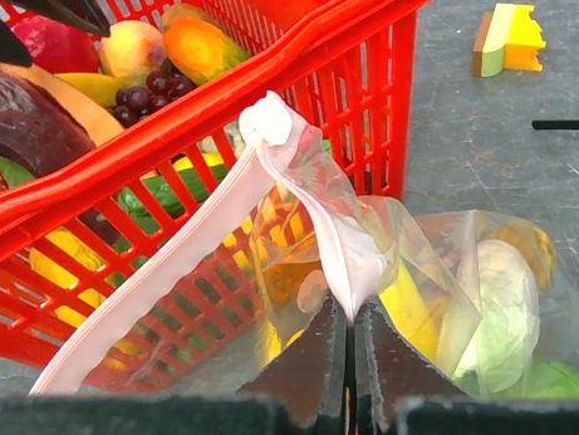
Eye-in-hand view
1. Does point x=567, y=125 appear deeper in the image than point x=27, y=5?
Yes
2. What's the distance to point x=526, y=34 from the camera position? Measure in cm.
51.2 cm
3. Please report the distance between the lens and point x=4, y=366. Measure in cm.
47.8 cm
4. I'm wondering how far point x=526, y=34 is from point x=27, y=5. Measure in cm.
42.4 cm
